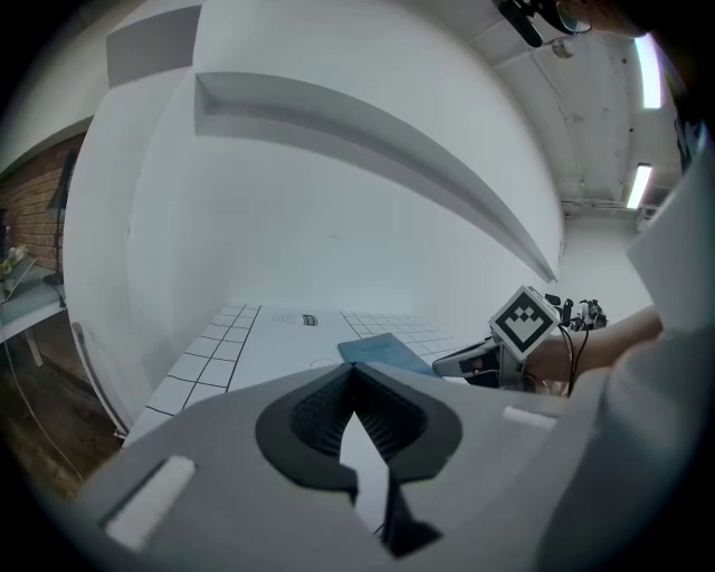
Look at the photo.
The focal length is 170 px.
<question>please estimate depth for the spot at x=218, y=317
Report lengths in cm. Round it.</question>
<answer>Approximately 39 cm.</answer>
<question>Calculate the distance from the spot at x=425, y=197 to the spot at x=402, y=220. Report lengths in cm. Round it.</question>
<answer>Approximately 18 cm.</answer>
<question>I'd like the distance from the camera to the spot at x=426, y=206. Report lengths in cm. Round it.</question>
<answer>Approximately 70 cm.</answer>
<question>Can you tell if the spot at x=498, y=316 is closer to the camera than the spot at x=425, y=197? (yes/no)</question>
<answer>Yes.</answer>
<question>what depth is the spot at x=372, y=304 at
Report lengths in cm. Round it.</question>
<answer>Approximately 71 cm.</answer>
